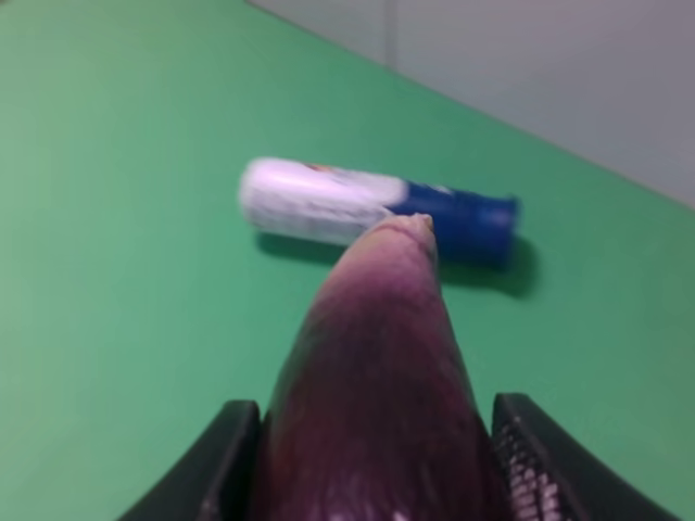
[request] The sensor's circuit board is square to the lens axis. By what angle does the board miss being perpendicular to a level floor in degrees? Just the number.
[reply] 54
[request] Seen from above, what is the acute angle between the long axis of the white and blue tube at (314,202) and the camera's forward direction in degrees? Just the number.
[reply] 79
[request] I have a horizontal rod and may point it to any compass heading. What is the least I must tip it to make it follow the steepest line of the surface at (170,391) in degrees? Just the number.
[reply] 0
